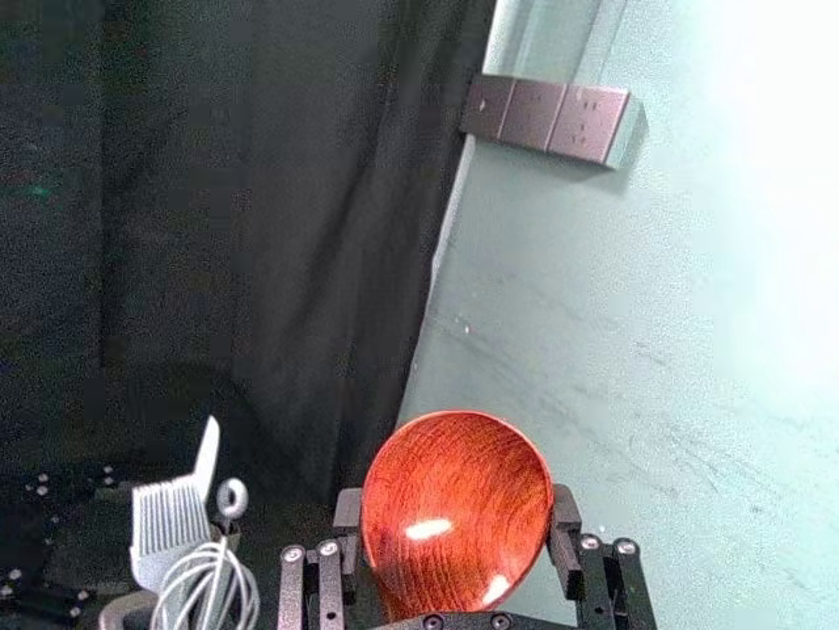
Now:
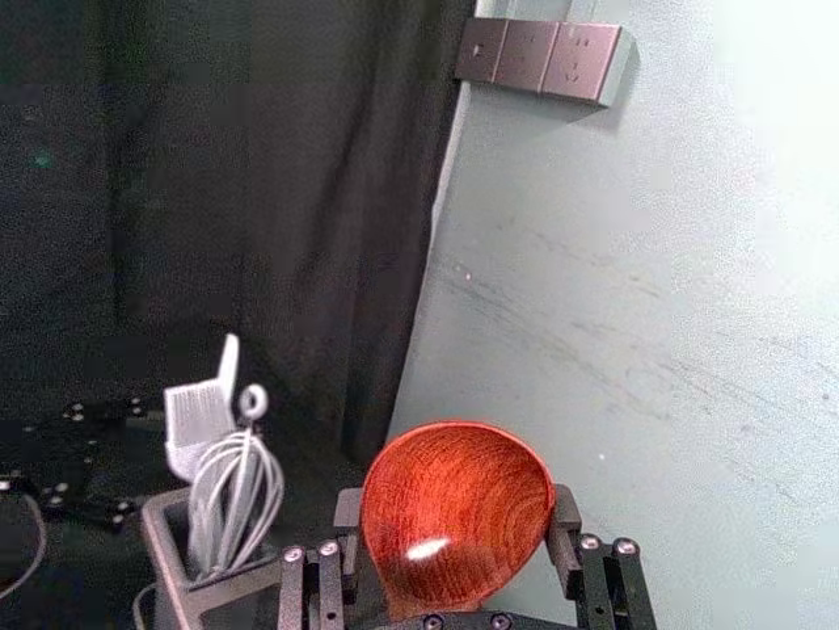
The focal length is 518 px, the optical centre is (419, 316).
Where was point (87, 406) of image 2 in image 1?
[53, 476]
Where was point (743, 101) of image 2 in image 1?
[753, 173]
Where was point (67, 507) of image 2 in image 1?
[19, 598]
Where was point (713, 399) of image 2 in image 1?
[721, 477]
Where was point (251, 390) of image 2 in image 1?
[230, 485]
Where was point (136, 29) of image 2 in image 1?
[142, 73]
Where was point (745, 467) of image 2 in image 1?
[755, 553]
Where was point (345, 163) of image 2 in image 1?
[346, 211]
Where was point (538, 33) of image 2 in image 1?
[545, 93]
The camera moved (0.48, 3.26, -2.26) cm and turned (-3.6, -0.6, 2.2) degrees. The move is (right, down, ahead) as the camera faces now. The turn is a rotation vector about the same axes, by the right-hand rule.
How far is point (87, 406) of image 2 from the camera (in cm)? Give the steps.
Match in image 1: (53, 476)
Lens distortion: small
With the camera's turn undone = (53, 476) rotated by (3.6, 0.6, -2.2) degrees = (73, 453)
Shift in y = 453 - 406 = 47 px
Pixels from centre = 453 - 316 = 137 px
Depth = (focal length * move down - pixels from centre * move ahead) / shift = (518 * 3.26 - 137 * (-2.26)) / 47 = (1688.68 - (-309.62)) / 47 = 1998.3 / 47 = 42.5 cm
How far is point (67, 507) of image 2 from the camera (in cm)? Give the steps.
Match in image 1: (19, 598)
Lens distortion: small
With the camera's turn undone = (19, 598) rotated by (3.6, 0.6, -2.2) degrees = (50, 569)
Shift in y = 569 - 507 = 62 px
Pixels from centre = 569 - 316 = 253 px
Depth = (focal length * move down - pixels from centre * move ahead) / shift = (518 * 3.26 - 253 * (-2.26)) / 62 = (1688.68 - (-571.78)) / 62 = 2260.46 / 62 = 36.5 cm
